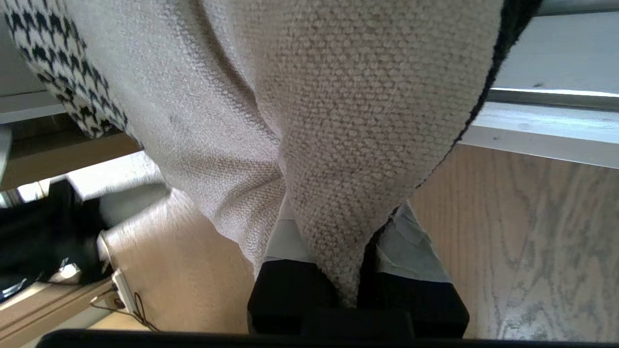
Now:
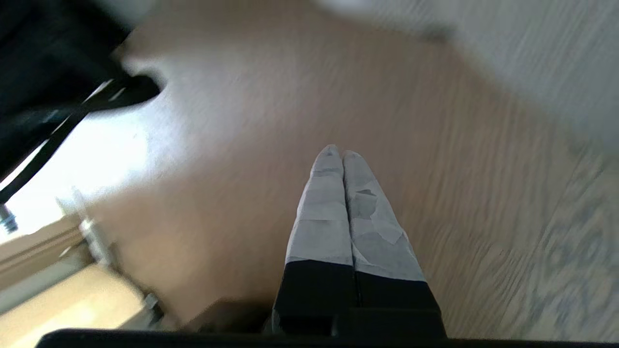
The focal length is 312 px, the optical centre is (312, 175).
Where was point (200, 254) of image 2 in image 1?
[213, 308]
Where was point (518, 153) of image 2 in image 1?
[465, 246]
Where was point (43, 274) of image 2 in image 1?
[72, 321]
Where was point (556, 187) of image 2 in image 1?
[500, 276]
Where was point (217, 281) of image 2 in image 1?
[229, 334]
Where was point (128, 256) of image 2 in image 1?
[150, 305]
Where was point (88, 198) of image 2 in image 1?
[115, 250]
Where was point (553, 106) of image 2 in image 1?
[485, 210]
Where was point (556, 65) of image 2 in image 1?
[481, 179]
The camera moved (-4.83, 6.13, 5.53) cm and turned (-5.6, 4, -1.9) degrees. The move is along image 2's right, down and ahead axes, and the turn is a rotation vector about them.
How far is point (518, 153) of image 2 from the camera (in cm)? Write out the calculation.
Match in image 1: (465, 246)
Lens distortion: small
Corrected for the turn = (465, 246) rotated by (5.6, -4, 1.9) degrees = (435, 217)
Disparity in x = 435 − 518 = -83 px
Pixels from centre = 435 − 312 = 123 px
Depth = (focal length × move right − pixels from centre × move ahead) ÷ disparity = (312 × (-4.83) − 123 × 5.53) ÷ (-83) = (-1506.96 − 680.19) ÷ (-83) = -2187.15 ÷ (-83) = 26.4 cm
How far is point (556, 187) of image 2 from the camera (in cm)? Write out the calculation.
Match in image 1: (500, 276)
Lens distortion: small
Corrected for the turn = (500, 276) rotated by (5.6, -4, 1.9) degrees = (464, 246)
Disparity in x = 464 − 556 = -92 px
Pixels from centre = 464 − 312 = 152 px
Depth = (focal length × move right − pixels from centre × move ahead) ÷ disparity = (312 × (-4.83) − 152 × 5.53) ÷ (-92) = (-1506.96 − 840.56) ÷ (-92) = -2347.52 ÷ (-92) = 25.5 cm
